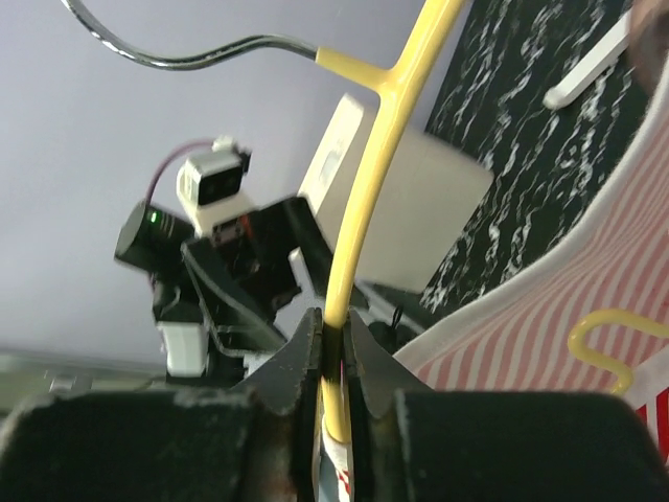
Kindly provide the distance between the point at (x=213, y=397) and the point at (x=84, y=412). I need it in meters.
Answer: 0.010
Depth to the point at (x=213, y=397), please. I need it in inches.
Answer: 1.4
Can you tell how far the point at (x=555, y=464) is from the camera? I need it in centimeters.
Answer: 3.0
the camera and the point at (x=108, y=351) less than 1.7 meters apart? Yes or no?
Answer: yes
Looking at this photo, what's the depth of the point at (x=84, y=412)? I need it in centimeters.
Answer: 3.2
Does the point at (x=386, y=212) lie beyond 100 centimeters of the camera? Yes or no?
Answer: no
